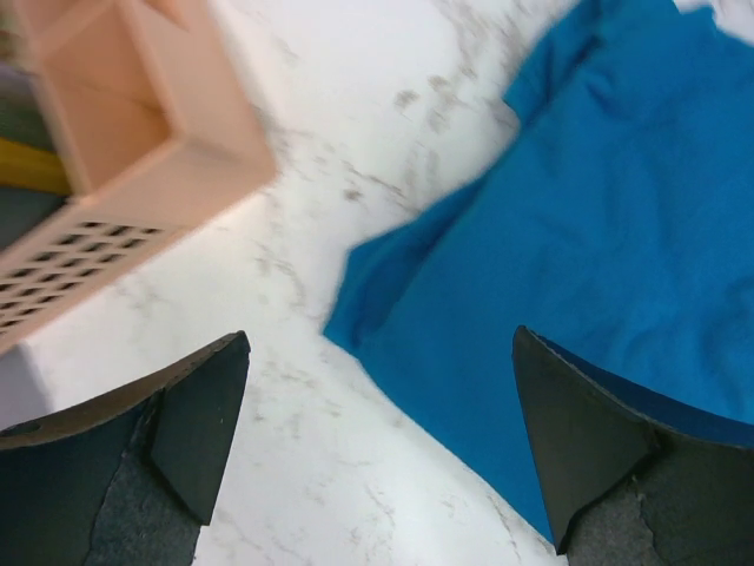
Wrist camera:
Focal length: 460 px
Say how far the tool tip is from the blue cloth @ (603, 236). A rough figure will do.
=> 13 cm.
